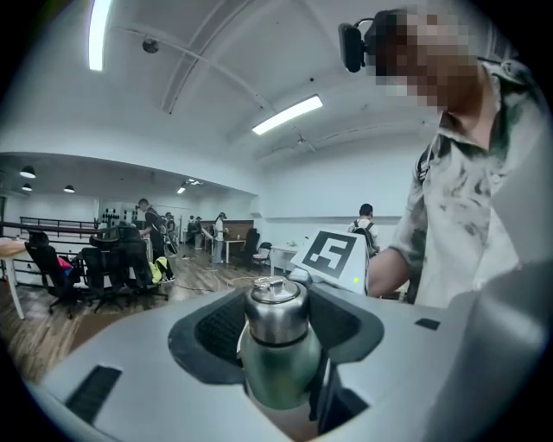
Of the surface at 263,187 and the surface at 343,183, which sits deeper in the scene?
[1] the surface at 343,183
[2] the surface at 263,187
[2]

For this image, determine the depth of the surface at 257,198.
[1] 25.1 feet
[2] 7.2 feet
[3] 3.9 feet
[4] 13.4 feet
[4]

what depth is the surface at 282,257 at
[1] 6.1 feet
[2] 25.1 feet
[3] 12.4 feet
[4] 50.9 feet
[3]

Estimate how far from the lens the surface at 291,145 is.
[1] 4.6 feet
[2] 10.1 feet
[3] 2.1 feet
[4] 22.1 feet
[2]

